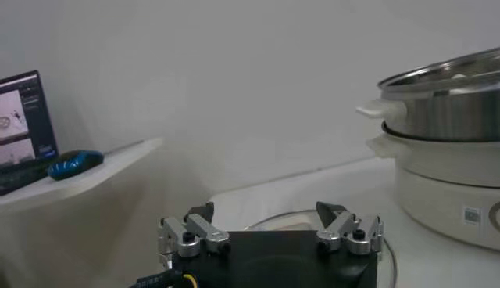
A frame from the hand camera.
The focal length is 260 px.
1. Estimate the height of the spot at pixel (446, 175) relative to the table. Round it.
10 centimetres
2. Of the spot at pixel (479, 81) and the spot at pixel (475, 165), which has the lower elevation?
the spot at pixel (475, 165)
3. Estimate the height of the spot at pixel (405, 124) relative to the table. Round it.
17 centimetres
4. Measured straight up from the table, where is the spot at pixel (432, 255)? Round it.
0 centimetres
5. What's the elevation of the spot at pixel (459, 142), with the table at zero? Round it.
15 centimetres
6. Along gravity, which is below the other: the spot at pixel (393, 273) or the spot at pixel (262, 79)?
the spot at pixel (393, 273)
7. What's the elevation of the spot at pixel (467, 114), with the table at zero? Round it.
18 centimetres
